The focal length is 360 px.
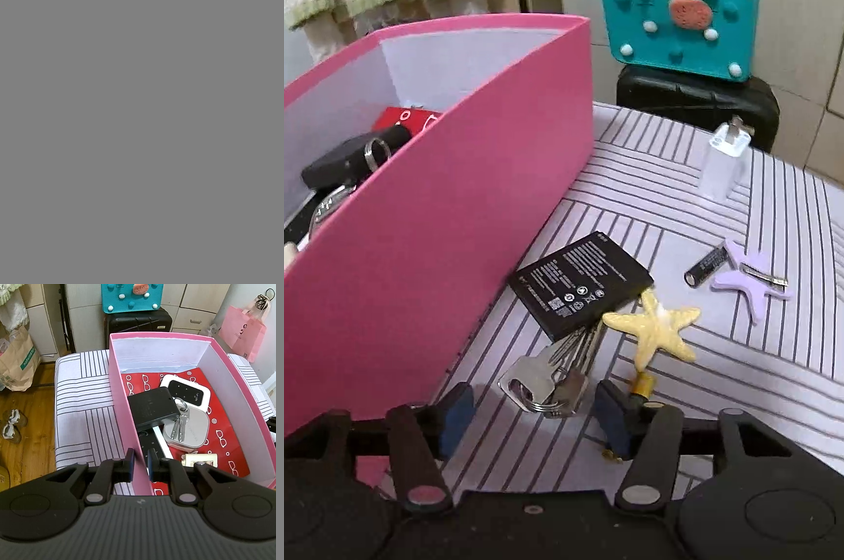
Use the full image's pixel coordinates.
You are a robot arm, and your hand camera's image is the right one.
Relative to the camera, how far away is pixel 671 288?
20.2 cm

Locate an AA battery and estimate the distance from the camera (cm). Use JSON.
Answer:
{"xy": [706, 266], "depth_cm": 20.4}

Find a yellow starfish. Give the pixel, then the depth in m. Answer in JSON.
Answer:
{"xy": [657, 327], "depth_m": 0.180}

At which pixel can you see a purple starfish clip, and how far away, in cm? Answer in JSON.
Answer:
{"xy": [747, 280], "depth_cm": 19.6}

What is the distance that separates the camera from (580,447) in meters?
0.153

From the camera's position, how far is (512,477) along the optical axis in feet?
0.475

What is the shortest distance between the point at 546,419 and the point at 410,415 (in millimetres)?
90

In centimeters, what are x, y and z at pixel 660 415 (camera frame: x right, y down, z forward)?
(2.6, 3.5, 8.9)

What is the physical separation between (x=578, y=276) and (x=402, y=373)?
0.343ft

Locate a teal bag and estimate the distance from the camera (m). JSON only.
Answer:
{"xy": [679, 25], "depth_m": 0.559}

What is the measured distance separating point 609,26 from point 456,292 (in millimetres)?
744

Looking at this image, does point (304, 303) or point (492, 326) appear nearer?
point (304, 303)

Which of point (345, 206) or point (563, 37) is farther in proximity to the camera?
point (563, 37)

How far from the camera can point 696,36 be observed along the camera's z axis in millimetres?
579

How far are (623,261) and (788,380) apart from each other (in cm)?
11.6

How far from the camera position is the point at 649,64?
26.78 inches

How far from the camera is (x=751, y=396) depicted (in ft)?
0.531

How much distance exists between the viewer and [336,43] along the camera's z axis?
0.671m

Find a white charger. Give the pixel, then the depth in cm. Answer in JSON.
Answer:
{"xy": [725, 161], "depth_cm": 22.0}

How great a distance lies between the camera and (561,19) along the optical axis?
19.2 cm

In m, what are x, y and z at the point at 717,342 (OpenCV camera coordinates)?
(0.083, 0.032, 0.180)

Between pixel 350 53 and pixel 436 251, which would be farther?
pixel 350 53

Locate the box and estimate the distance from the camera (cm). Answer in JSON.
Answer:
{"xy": [421, 273], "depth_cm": 13.0}
